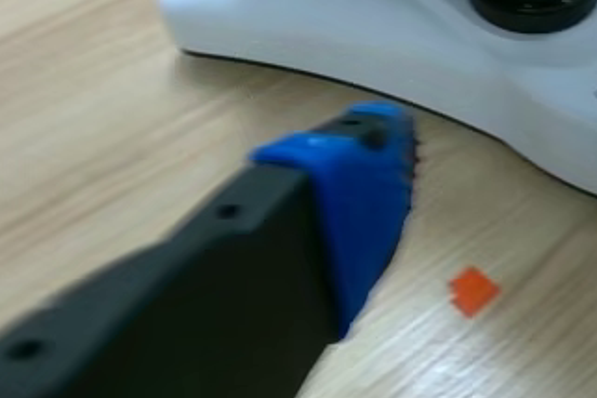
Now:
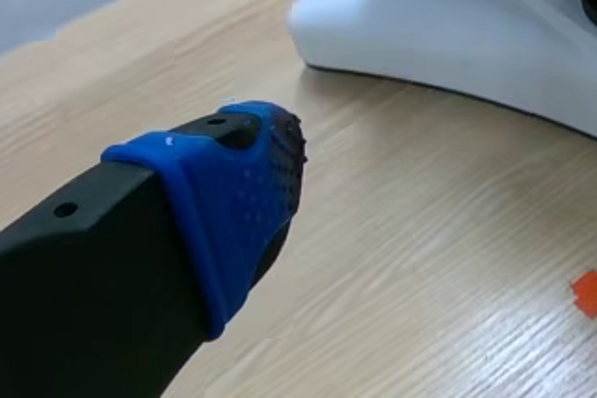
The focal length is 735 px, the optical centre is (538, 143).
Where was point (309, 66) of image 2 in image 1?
[184, 51]
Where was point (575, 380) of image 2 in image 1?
[448, 381]
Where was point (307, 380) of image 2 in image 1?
hidden
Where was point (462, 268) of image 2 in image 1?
hidden
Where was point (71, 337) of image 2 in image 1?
on the gripper
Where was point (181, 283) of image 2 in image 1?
on the gripper
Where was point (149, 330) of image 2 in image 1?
on the gripper
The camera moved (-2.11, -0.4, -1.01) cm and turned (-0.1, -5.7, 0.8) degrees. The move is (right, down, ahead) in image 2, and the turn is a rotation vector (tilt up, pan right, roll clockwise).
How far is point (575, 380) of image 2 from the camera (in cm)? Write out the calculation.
Same point in image 1: (448, 381)
Lens distortion: small
Without the rotation = (448, 381) rotated by (0.1, 5.7, -0.8) degrees = (525, 379)
Parallax in x = 525 - 575 = -50 px
Pixels from centre = 525 - 538 = -13 px
Depth = (focal length * move right - pixels from centre * move ahead) / parallax = (735 * (-2.11) - (-13) * (-1.01)) / (-50) = (-1550.85 - 13.13) / (-50) = -1563.98 / (-50) = 31.3 cm
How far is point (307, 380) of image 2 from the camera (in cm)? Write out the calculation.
Same point in image 1: hidden, so can't triangulate
Depth: about 32.4 cm
